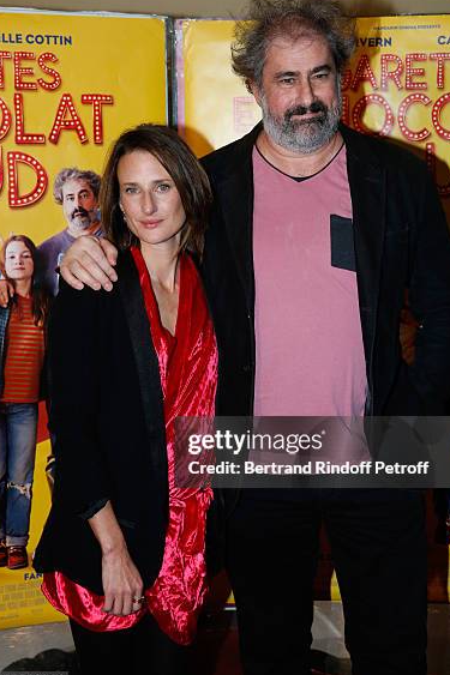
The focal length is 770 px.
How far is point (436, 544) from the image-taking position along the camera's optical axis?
2.78m

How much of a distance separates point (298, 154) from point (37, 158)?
3.45 feet

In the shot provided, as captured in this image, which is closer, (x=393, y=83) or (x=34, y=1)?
(x=393, y=83)

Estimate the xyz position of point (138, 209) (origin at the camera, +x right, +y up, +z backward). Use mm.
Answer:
(-170, 253, -1519)

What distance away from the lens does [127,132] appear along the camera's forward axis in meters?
1.54

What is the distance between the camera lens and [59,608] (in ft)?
5.03

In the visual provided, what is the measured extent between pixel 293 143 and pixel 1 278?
1.19 meters

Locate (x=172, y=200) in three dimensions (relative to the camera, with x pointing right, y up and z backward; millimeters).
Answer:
(-105, 272, -1537)

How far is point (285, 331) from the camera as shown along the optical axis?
171 cm

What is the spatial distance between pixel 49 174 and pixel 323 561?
1.66 meters

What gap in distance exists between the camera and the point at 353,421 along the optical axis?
69.4 inches

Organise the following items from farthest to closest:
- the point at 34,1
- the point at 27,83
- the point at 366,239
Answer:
1. the point at 34,1
2. the point at 27,83
3. the point at 366,239

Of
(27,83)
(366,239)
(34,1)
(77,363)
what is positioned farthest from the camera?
(34,1)

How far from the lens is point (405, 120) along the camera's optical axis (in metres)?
2.58

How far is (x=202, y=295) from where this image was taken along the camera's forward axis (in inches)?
64.7

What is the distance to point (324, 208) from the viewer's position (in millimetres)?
1742

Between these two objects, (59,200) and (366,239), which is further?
(59,200)

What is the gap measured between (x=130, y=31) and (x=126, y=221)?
3.77 ft

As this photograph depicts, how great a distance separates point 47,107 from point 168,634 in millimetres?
1662

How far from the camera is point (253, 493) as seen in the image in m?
1.77

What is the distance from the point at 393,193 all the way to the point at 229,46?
106 centimetres

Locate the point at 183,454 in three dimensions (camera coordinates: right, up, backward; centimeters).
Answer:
(-8, -23, -153)

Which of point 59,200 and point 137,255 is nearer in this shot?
point 137,255
